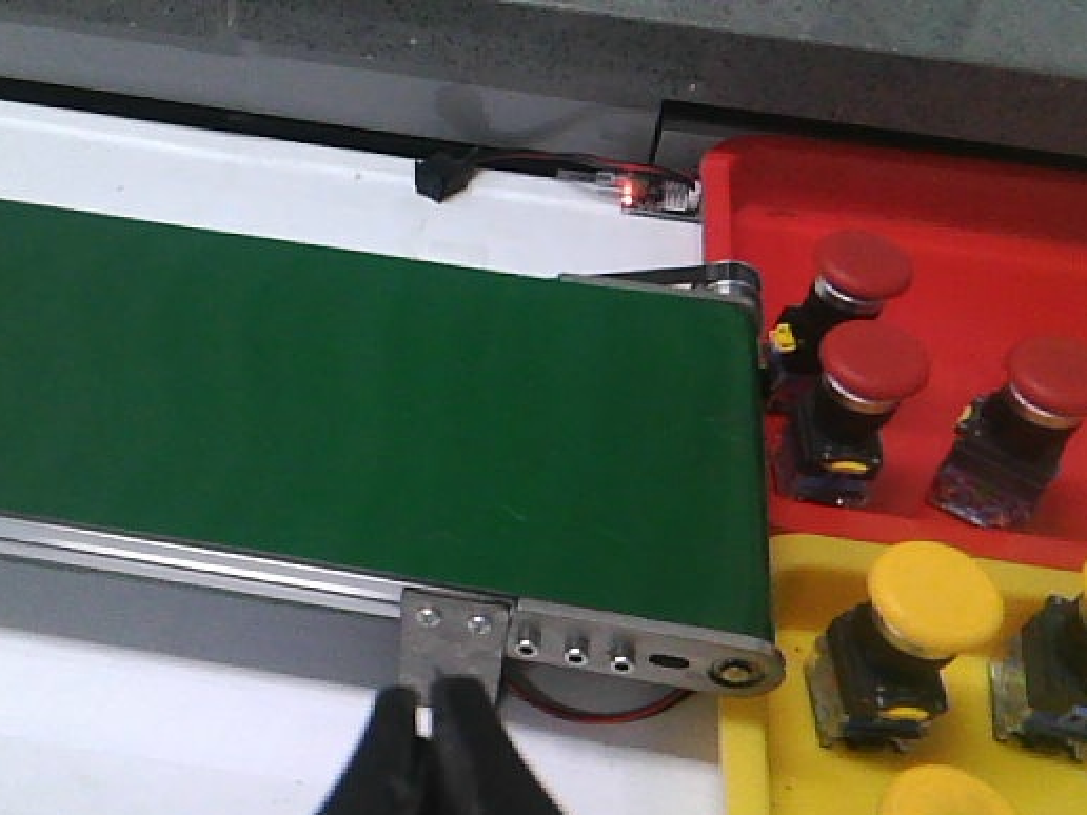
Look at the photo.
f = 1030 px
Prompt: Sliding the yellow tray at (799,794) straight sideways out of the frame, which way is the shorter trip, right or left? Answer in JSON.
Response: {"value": "right"}

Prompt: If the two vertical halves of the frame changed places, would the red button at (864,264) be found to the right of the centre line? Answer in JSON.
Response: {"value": "no"}

